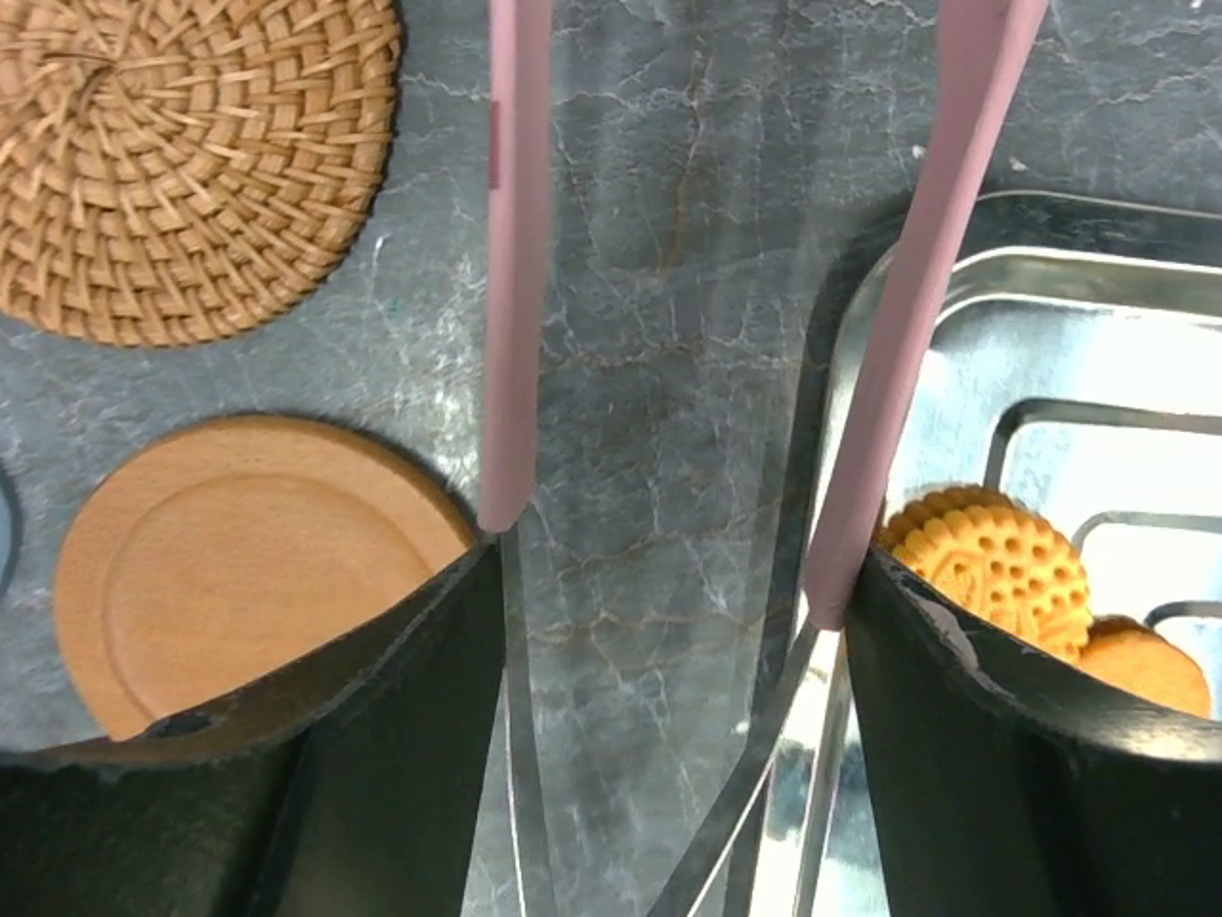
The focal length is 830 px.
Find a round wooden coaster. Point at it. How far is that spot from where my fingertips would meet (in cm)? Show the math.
Where the fingertips would meet: at (674, 565), depth: about 14.9 cm
Round wooden coaster: at (264, 530), depth: about 16.7 cm
Forward = object depth - fingertip depth = 16.7 - 14.9 = 1.8 cm
Right of the fingertips: about -8.3 cm
Down from the fingertips: about -0.5 cm
Distance = sqrt(forward^2 + right^2 + down^2) = sqrt(1.8^2 + (-8.3)^2 + (-0.5)^2) = 8.5 cm
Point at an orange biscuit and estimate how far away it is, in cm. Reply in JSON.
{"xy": [1129, 658], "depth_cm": 18.6}
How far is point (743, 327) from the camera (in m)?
0.170
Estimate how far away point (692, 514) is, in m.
0.179
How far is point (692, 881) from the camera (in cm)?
20.3
